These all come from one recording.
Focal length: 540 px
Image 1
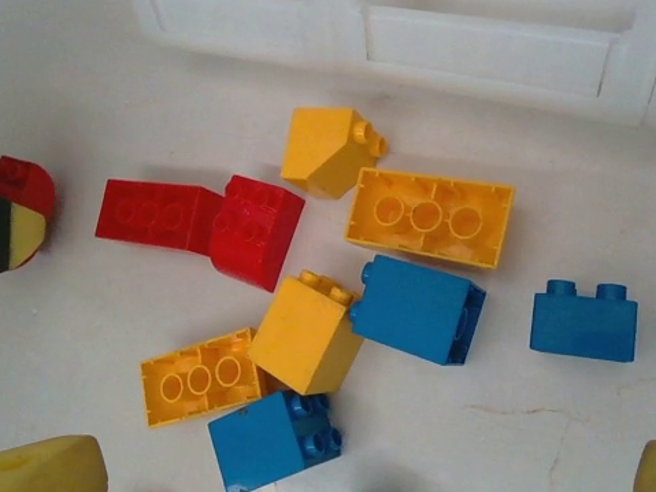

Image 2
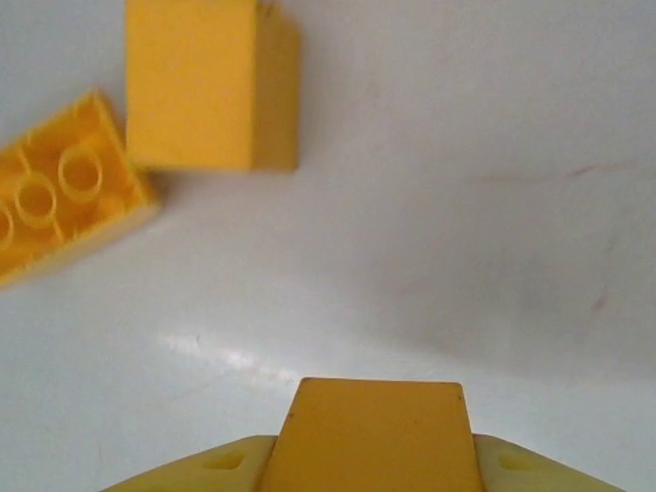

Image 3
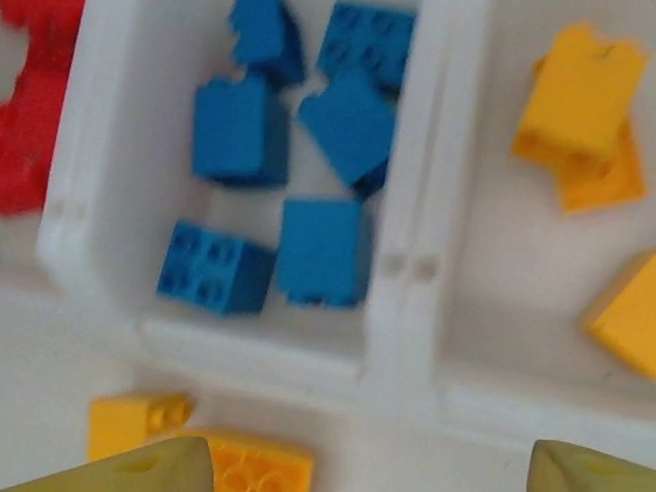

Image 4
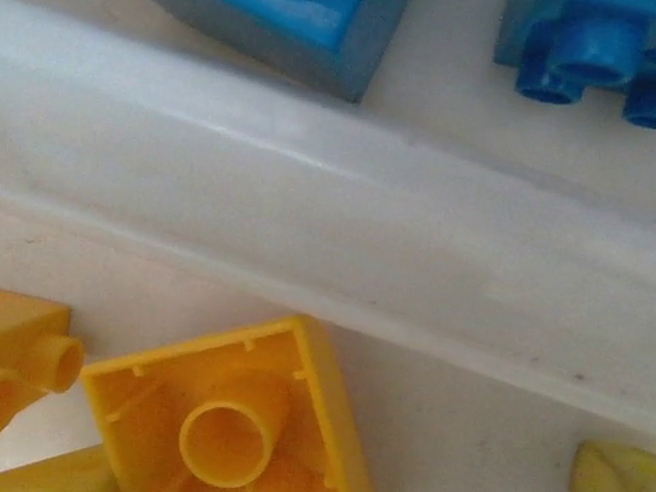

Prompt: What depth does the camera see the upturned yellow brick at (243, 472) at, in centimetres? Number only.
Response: 7.3

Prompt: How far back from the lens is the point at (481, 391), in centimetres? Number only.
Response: 9.1

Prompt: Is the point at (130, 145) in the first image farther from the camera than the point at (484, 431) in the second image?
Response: yes

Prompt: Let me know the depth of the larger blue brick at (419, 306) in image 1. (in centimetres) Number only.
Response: 19.3

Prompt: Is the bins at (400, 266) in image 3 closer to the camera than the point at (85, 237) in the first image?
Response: yes

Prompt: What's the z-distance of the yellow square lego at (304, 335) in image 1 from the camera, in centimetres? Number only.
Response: 21.2

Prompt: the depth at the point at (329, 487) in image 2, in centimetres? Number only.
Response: 6.9

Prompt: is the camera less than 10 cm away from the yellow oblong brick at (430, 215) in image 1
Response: no

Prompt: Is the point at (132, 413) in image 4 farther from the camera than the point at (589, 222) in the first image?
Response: no

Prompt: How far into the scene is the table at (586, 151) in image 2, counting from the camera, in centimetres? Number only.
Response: 13.2

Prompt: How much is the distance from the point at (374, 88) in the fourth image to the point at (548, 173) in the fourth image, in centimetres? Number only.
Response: 3.1

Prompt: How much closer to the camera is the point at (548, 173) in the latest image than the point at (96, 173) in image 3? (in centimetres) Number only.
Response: 10.9

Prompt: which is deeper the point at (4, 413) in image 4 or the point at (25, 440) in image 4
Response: point at (25, 440) in image 4

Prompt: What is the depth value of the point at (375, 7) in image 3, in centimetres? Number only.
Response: 23.0

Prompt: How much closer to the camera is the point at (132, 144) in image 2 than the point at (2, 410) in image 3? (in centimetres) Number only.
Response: 15.6

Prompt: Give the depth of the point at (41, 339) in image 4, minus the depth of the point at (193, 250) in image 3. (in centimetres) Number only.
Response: -13.2

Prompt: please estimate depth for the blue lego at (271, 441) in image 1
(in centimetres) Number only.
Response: 20.9

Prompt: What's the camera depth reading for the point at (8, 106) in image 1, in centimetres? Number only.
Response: 38.6

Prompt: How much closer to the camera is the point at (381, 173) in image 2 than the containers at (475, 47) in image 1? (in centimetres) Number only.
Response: 4.6

